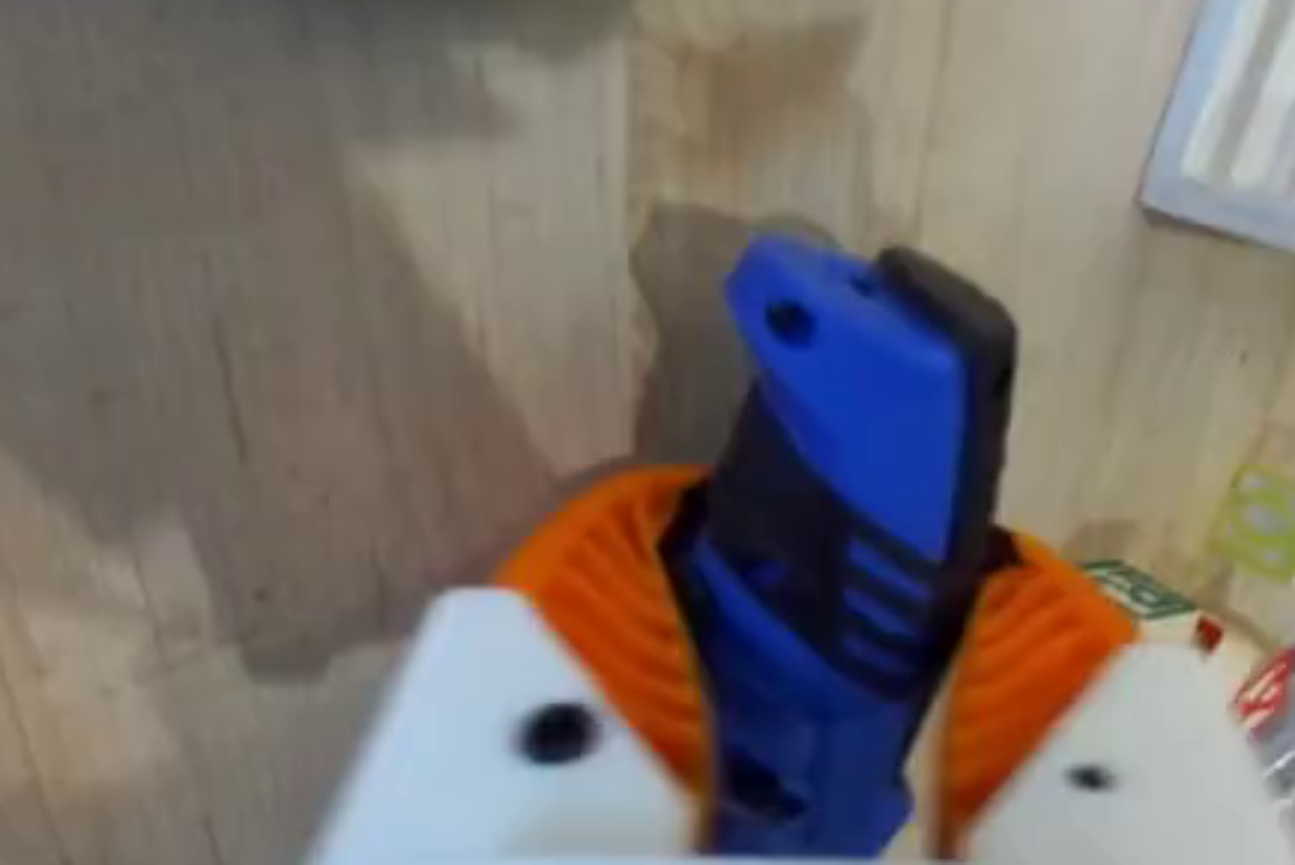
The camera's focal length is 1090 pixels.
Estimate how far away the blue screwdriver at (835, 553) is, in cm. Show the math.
Real size ≈ 5.2 cm
Opposite edges: (672, 534), (983, 572)
Size in pixels = √((983 - 672)² + (572 - 534)²) = 313 px
Distance = focal length · real size / size in pixels = 1090 · 5.2 / 313 = 18.1 cm
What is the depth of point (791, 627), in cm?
17.5
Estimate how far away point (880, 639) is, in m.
0.17
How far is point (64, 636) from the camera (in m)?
0.15
